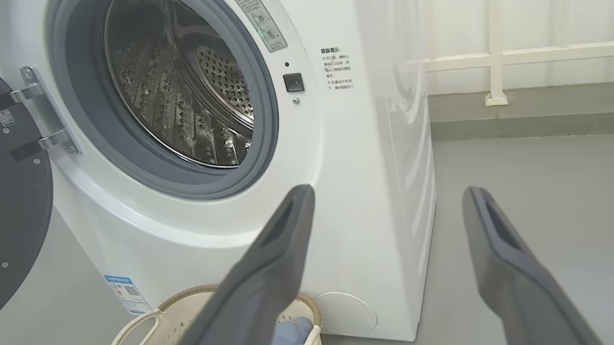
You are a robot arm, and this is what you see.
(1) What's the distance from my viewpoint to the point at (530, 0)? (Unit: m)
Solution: 0.935 metres.
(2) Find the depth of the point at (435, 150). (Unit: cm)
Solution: 108.1 centimetres.
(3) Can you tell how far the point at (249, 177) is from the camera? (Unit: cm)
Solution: 54.4 centimetres.
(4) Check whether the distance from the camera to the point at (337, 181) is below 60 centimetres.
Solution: Yep.
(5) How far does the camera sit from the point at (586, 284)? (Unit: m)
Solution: 0.591 metres.
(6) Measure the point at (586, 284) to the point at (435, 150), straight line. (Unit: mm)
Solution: 566 millimetres.
